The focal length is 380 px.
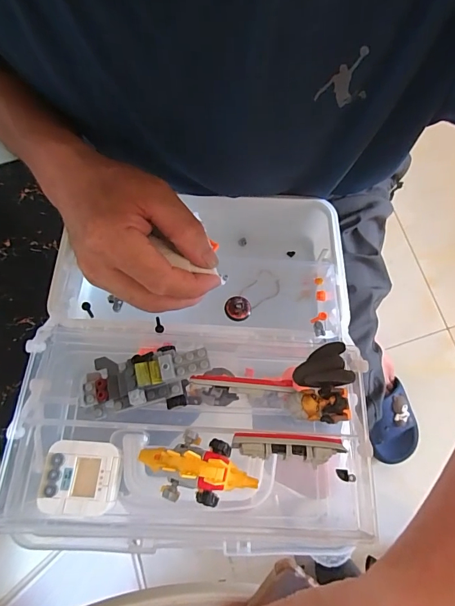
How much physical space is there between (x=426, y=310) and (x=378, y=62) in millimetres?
808

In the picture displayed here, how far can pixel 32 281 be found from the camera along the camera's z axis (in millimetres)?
917

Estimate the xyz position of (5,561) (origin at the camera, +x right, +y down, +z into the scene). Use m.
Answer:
(-0.217, 0.252, 0.372)

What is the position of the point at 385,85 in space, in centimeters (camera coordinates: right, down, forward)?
(9.6, -13.3, 23.2)

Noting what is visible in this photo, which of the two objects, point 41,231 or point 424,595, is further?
point 41,231

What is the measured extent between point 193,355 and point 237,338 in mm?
87

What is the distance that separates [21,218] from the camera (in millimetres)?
940

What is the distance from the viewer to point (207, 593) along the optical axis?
294 millimetres

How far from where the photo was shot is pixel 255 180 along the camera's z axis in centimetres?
35.3

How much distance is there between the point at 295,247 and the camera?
1.476ft

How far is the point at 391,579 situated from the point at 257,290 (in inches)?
11.03

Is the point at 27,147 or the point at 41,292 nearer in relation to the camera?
the point at 27,147

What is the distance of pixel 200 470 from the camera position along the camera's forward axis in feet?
0.732

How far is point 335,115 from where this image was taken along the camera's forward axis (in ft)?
0.866

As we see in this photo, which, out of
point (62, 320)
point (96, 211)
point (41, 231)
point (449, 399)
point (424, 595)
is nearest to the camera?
point (424, 595)

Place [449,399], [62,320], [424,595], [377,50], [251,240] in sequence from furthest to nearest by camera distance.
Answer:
1. [449,399]
2. [251,240]
3. [62,320]
4. [377,50]
5. [424,595]

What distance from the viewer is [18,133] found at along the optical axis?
0.314 meters

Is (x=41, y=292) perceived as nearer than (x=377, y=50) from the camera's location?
No

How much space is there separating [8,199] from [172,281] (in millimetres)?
873

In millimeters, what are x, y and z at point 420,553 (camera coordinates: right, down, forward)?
(104, 135, 205)

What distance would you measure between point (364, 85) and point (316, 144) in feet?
0.213

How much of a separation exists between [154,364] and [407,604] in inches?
7.53

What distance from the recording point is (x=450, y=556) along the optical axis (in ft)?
0.640
